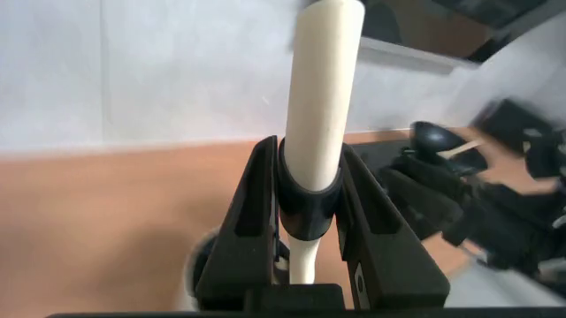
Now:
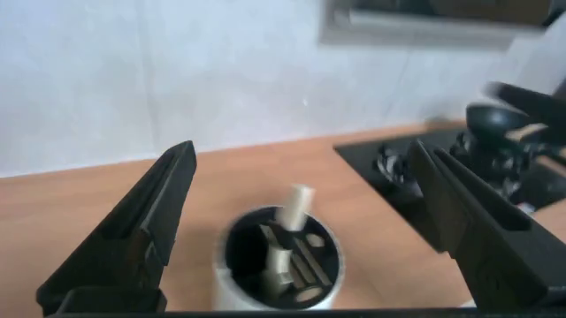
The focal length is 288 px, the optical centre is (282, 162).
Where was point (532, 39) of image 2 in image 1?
[469, 70]
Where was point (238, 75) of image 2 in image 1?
[202, 72]
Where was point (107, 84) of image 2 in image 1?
[51, 65]
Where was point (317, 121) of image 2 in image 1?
[276, 123]
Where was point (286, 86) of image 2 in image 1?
[250, 87]
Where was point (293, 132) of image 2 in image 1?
[251, 132]
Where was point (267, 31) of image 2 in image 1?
[238, 31]
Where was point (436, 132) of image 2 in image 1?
[382, 143]
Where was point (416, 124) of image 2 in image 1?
[365, 134]
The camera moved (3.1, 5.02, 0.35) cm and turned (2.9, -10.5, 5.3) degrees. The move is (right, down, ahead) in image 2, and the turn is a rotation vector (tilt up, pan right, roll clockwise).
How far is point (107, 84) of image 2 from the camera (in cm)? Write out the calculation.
In image 1: (51, 65)
Lens distortion: small
Without the rotation = (51, 65) rotated by (-2.9, 10.5, -5.3) degrees = (124, 108)
Parallax in y = 108 − 84 = 24 px
Pixels from centre = 108 − 162 = -54 px
Depth = (focal length × move down − pixels from centre × move ahead) / parallax = (288 × 5.02 − (-54) × 0.35) / 24 = (1445.76 − (-18.9)) / 24 = 1464.66 / 24 = 61.0 cm
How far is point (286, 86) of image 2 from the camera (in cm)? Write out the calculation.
In image 1: (250, 87)
Lens distortion: small
Without the rotation = (250, 87) rotated by (-2.9, 10.5, -5.3) degrees = (297, 104)
Parallax in y = 104 − 86 = 18 px
Pixels from centre = 104 − 162 = -58 px
Depth = (focal length × move down − pixels from centre × move ahead) / parallax = (288 × 5.02 − (-58) × 0.35) / 18 = (1445.76 − (-20.3)) / 18 = 1466.06 / 18 = 81.4 cm
